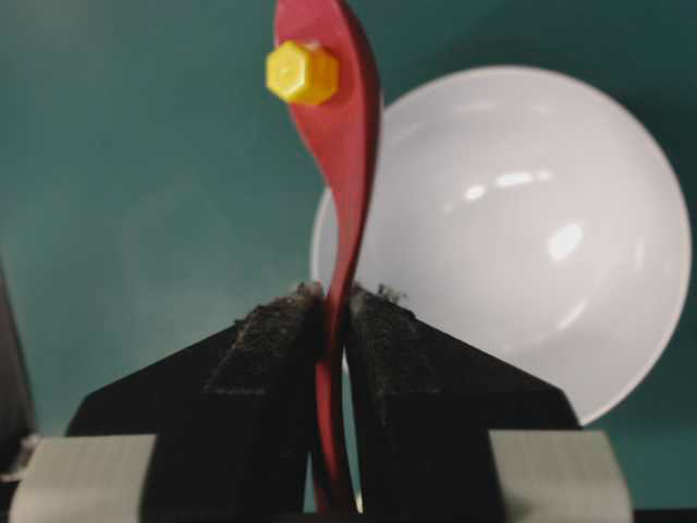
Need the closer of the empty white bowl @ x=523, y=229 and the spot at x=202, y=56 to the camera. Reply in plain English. Looking at the empty white bowl @ x=523, y=229 and the spot at x=202, y=56, the camera sits closer to the empty white bowl @ x=523, y=229.
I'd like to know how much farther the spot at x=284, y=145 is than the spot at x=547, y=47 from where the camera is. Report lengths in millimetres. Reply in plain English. Seen from the camera, the spot at x=284, y=145 lies further off than the spot at x=547, y=47 by about 60 mm.
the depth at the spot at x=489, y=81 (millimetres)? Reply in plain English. The distance from the camera to the spot at x=489, y=81 comes out to 289 mm.
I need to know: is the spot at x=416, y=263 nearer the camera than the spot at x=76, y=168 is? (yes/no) Yes
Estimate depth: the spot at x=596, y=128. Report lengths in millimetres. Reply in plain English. Looking through the camera, the spot at x=596, y=128 is about 281 mm away.
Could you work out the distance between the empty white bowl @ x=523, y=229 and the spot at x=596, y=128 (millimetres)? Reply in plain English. Taking depth into account, the empty white bowl @ x=523, y=229 and the spot at x=596, y=128 are 61 mm apart.
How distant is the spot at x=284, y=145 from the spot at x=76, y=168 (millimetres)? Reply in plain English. The spot at x=76, y=168 and the spot at x=284, y=145 sit about 157 mm from each other.
